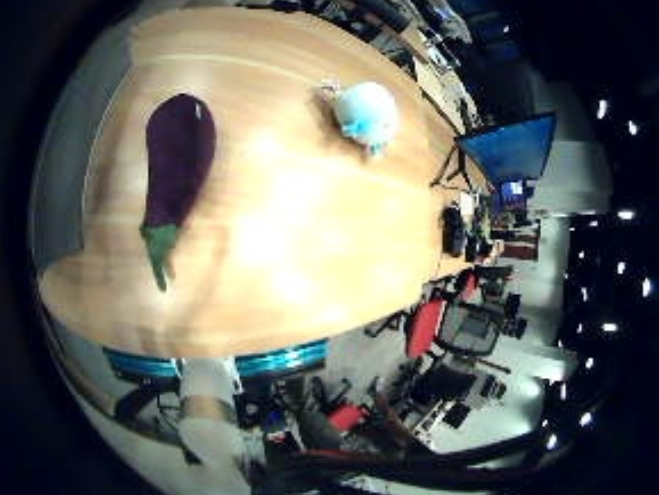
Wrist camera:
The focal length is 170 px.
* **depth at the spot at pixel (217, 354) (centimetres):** 22
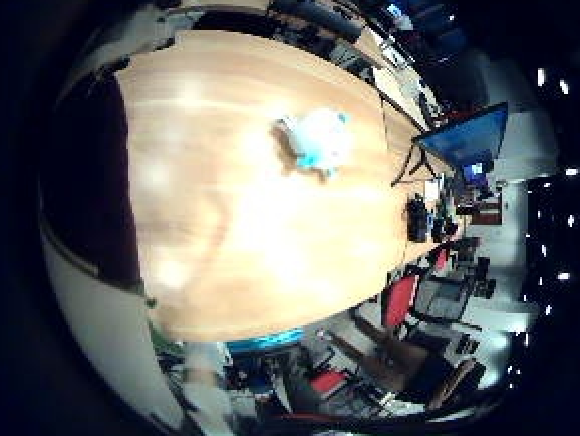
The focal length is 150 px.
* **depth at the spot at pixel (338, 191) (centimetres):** 34
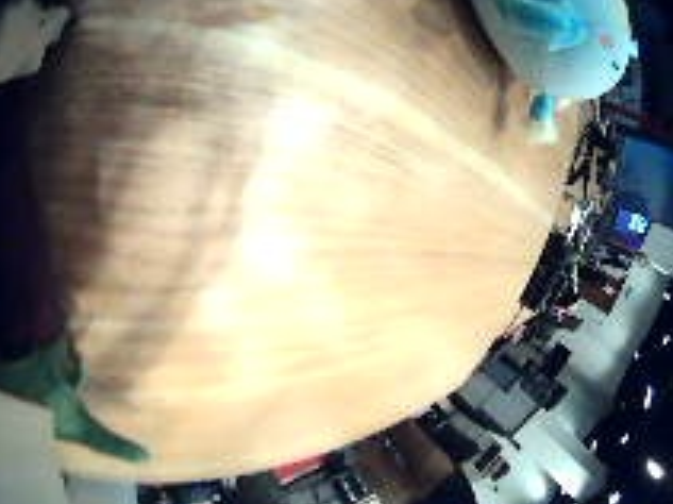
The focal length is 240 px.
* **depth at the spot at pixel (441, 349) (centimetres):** 23
